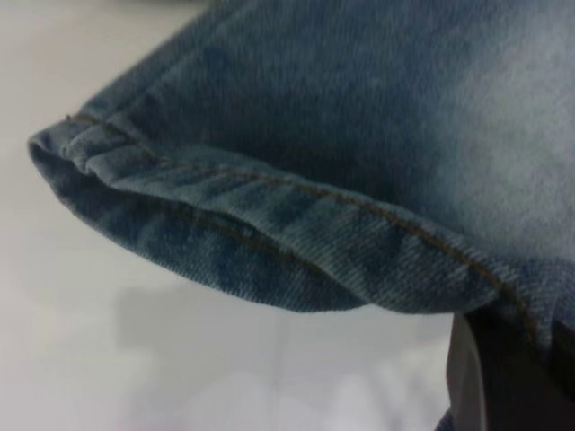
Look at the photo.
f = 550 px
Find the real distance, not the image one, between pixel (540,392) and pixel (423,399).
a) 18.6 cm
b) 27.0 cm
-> a
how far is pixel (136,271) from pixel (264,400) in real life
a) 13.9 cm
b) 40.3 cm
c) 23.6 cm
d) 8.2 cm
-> d
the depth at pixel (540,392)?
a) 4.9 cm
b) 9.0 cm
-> b
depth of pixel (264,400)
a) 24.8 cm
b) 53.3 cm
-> a
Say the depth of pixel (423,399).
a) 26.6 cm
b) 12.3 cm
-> a
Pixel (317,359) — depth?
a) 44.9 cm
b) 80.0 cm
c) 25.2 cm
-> c
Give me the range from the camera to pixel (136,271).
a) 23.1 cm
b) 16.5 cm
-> a
